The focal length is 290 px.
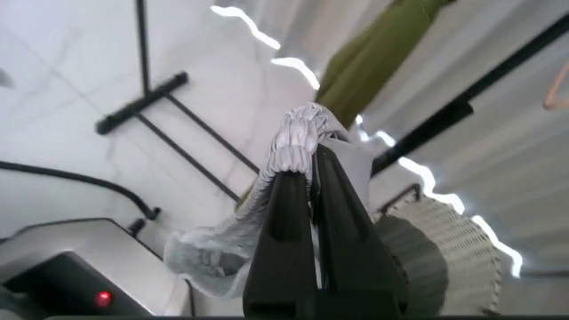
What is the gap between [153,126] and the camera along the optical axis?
104.6 centimetres

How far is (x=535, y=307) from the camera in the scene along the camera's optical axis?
1078 mm

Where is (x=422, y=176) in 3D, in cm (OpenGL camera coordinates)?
(68.5, -8.6, -139.3)

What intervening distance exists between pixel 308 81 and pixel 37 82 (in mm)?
1076

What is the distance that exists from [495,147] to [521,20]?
1.542 feet

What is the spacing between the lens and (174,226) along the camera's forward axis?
0.92 metres

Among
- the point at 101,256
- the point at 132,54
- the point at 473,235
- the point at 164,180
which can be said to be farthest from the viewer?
the point at 132,54

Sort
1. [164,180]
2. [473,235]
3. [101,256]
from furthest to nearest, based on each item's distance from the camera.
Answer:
[164,180], [473,235], [101,256]

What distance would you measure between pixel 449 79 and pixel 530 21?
27.2 centimetres

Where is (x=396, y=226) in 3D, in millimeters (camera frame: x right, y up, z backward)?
(363, -213, -904)

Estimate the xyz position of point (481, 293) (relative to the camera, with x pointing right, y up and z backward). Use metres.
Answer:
(0.491, -0.333, -0.695)

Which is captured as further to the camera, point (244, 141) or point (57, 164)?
point (244, 141)

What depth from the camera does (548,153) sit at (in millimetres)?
1001

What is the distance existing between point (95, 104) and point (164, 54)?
361mm

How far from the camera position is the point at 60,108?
3.142 ft

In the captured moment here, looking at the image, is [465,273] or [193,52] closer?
[465,273]

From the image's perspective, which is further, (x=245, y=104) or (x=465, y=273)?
(x=245, y=104)

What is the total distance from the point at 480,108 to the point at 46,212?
1462mm

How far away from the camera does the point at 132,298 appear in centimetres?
58.6

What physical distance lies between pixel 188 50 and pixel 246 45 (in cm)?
28.2

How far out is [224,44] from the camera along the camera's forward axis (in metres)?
1.35

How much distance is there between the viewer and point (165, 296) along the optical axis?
604 mm

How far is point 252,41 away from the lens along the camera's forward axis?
4.661 feet
